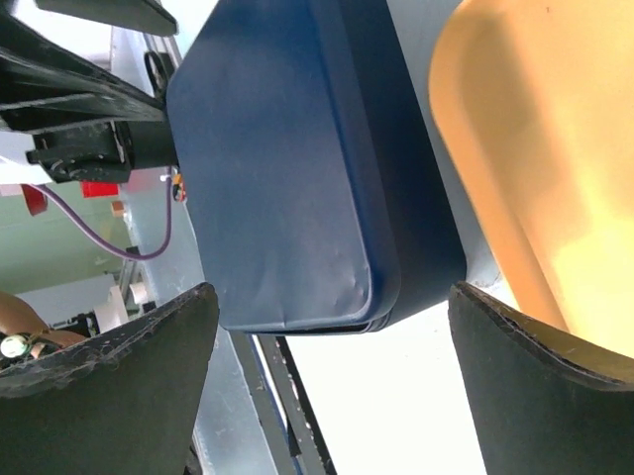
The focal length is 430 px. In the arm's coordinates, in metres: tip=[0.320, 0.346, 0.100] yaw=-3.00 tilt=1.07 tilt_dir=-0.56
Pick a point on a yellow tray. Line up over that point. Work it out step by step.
Yellow tray: pixel (590, 91)
Spot straight below the gripper: (391, 271)
Gap right in the picture ~ 0.039 m
Gap up in the picture ~ 0.066 m
Picture right, in the arm's axes = (cos(yaw), sin(yaw)) = (cos(-3.00), sin(-3.00)) = (-0.990, -0.141)
Picture up, in the arm's axes = (-sin(yaw), cos(yaw)) = (0.141, -0.990)
Move = gap right * picture right + gap up * picture up = 0.039 * (-0.990, -0.141) + 0.066 * (0.141, -0.990) = (-0.029, -0.071) m
Goal = tip + move = (0.320, 0.346) + (-0.029, -0.071) = (0.291, 0.275) m
Length of the move = sqrt((-0.029)**2 + (-0.071)**2) = 0.077 m
Lined up before moving (within 0.02 m)? 0.077 >= 0.02, so no
